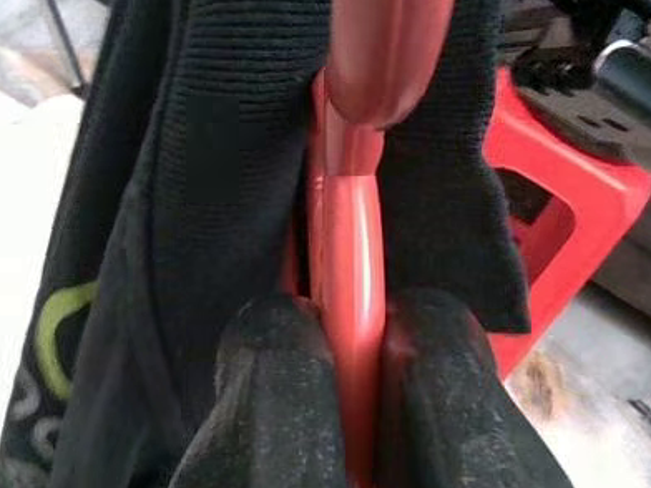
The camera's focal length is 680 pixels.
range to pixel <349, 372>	8.1 cm.
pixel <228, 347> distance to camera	7.8 cm.
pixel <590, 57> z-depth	13.7 cm.
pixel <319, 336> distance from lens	7.9 cm.
